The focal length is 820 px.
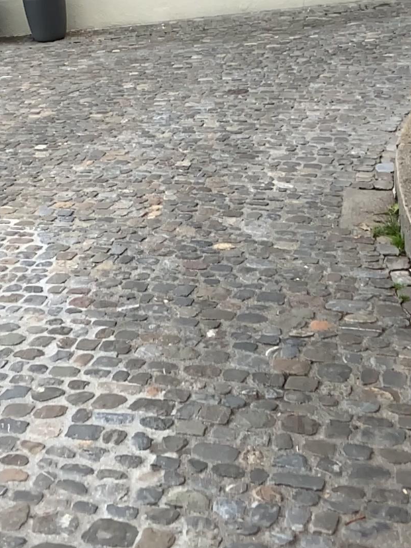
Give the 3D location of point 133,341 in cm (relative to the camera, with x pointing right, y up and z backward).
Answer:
(-27, -26, -314)

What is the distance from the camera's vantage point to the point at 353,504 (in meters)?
2.22

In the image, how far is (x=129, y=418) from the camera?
267cm

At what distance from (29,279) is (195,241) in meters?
0.83

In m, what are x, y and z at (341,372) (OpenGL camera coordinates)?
(0.47, -0.34, -2.85)

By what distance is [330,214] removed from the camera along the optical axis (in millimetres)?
4291

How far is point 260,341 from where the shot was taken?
309 centimetres

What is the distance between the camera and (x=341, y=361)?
2923 millimetres

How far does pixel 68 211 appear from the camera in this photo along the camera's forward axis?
14.9ft

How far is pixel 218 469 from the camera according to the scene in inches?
94.7

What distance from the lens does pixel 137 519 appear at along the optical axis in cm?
224

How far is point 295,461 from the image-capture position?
7.91ft

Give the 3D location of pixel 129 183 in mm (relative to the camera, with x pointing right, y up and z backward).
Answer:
(-455, 541, -4889)
